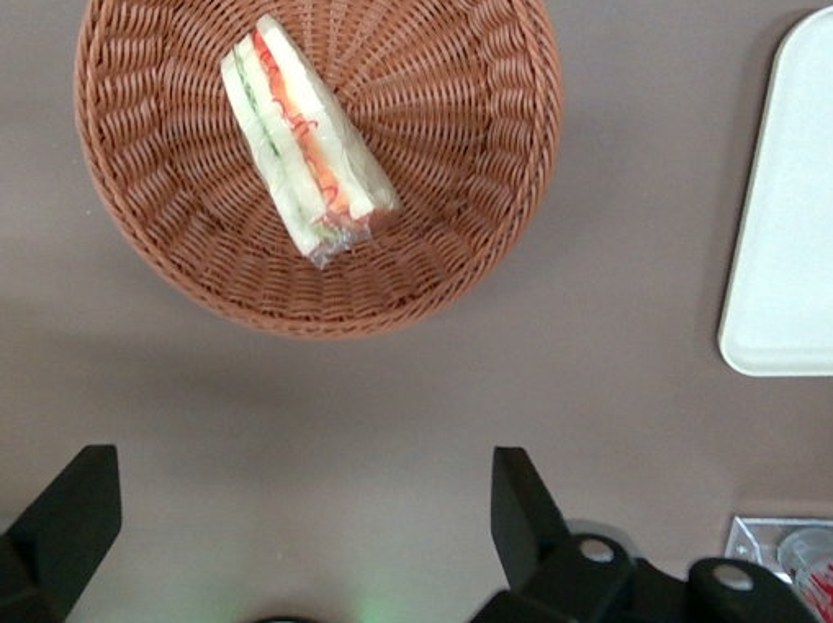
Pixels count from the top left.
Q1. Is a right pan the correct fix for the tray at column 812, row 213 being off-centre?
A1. yes

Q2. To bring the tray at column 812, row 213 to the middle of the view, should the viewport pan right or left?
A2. right

